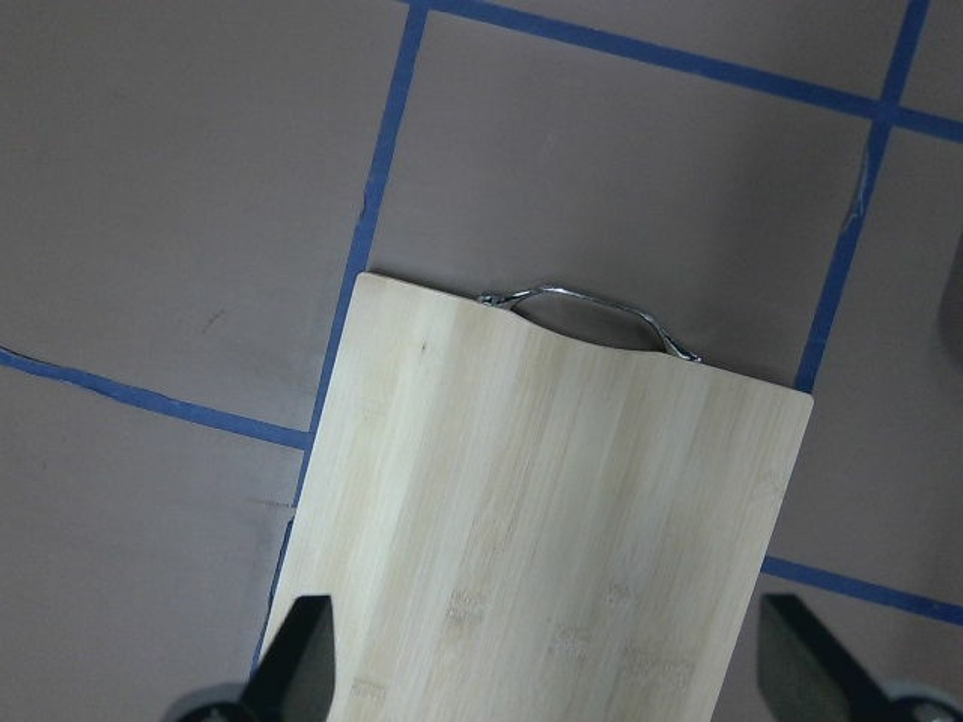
How much up or down, in gripper terms, separates the jaws' aim from the metal handle (cm)? Use a full sentence. -> Looking through the wrist camera, the vertical separation between the gripper's forward line and the metal handle is 6.7 cm up.
How far is the metal handle displaced sideways from the gripper fingers (cm)? Use a full sentence. -> The sideways correction needed to align the end effector with the metal handle is 1.0 cm left.
Compute the distance between the fingertips and the bamboo cutting board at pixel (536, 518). Use cm. Use a full sentence. -> The distance separating the bamboo cutting board from the fingertips is 20.2 cm.
Give the along-axis distance from the fingertip plane to the metal handle. Use cm. Use a full sentence. -> In the pointing direction, the distance still to close between the jaws and the metal handle is 21.1 cm.
